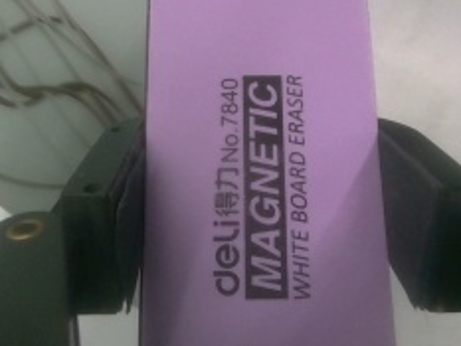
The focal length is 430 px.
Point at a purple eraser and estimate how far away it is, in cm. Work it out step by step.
Pixel: (266, 281)
Edges: (147, 154), (376, 154)
Apparent span = 376 - 147 = 229 px
True span ≈ 4.7 cm
Distance = focal length * true span / apparent span = 430 * 4.7 / 229 = 8.8 cm
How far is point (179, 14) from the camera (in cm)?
9.1
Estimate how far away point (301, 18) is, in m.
0.091
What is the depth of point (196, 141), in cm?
8.7
